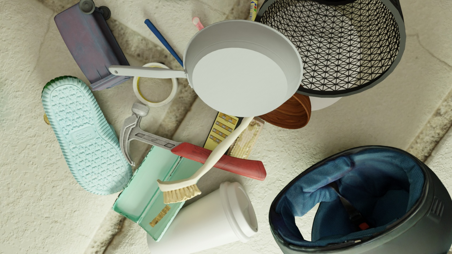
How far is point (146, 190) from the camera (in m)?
0.669
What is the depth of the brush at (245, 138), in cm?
70.7
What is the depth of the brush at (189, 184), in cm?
62.9
